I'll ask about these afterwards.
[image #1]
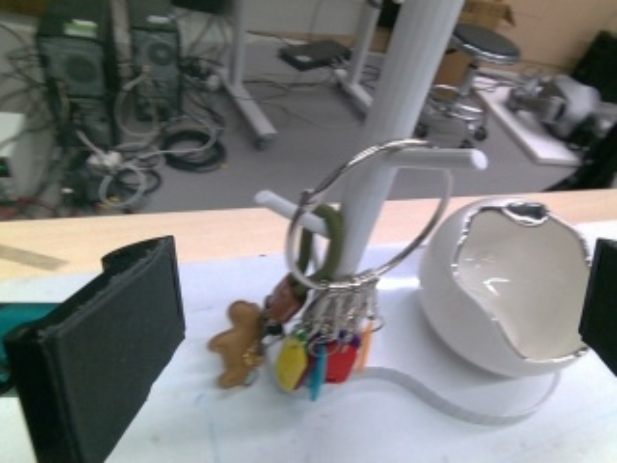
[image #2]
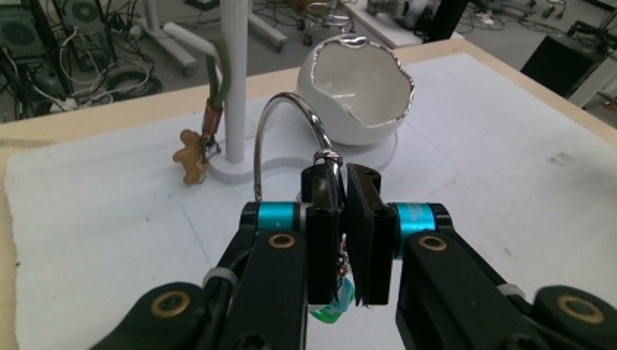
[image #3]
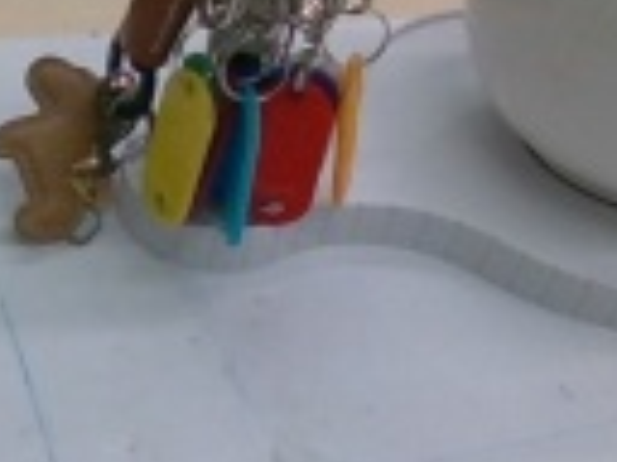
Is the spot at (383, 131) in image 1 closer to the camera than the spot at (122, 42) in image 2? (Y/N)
Y

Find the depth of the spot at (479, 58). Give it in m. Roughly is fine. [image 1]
1.7

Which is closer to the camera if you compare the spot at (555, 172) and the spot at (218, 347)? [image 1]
spot at (218, 347)

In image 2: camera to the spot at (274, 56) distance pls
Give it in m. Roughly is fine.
1.8

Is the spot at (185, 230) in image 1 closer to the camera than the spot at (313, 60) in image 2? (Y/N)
N

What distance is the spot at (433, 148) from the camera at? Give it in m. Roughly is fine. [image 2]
0.4

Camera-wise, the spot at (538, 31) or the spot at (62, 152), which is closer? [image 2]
spot at (62, 152)

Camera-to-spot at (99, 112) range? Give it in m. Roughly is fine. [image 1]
1.3

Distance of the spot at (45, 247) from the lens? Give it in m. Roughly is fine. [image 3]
0.3

